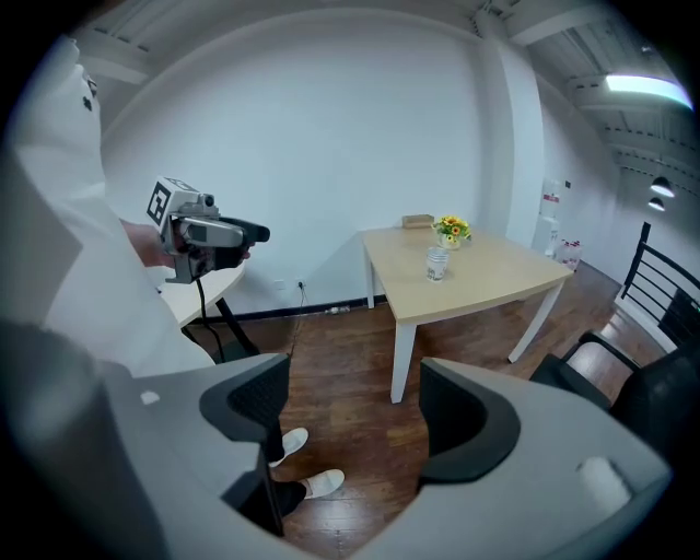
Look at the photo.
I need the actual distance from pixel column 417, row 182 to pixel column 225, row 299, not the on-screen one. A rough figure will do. 215 cm
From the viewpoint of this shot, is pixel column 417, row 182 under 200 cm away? Yes
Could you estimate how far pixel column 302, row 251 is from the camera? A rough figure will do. 135 cm
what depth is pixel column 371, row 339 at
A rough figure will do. 127 cm
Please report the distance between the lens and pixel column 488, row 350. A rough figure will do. 98 cm
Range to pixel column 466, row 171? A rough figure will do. 109 cm
